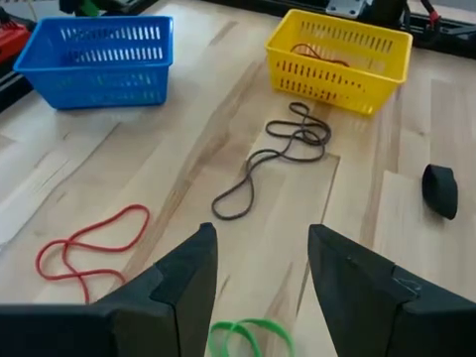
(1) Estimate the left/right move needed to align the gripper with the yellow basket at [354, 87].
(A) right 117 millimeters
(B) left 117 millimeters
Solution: A
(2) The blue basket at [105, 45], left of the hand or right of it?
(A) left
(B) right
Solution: A
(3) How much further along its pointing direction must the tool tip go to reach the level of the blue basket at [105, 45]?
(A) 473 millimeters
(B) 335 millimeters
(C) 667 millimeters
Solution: B
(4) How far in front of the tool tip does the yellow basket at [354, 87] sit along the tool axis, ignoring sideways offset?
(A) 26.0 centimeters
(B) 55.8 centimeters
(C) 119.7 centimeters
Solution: A
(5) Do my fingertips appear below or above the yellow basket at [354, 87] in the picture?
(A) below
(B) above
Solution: A
